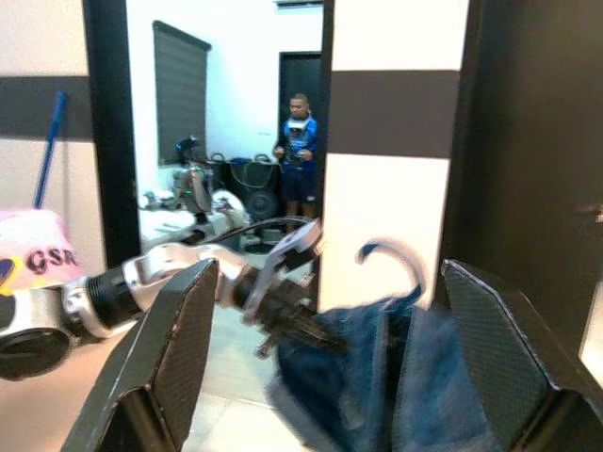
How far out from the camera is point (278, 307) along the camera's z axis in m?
0.376

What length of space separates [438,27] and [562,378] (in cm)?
102.0

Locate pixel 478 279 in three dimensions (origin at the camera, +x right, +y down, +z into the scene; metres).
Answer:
(0.044, 0.014, 0.096)

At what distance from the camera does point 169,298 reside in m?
0.085

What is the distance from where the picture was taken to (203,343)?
0.089 metres

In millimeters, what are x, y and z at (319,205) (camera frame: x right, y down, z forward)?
(46, -44, 1008)

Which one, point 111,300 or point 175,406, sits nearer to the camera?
point 175,406

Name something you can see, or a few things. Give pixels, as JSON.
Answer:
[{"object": "person", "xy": [300, 141]}]

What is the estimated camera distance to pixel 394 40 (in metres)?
0.934

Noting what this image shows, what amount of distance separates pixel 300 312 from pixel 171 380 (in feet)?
1.003

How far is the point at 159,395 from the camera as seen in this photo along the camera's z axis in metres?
0.067

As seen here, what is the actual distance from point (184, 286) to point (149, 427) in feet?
0.097

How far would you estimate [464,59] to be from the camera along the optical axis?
36.26 inches

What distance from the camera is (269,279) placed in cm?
39.2

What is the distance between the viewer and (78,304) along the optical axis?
389 millimetres

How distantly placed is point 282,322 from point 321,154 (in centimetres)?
68.1

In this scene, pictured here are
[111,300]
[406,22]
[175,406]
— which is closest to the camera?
[175,406]

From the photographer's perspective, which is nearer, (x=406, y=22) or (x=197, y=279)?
(x=197, y=279)
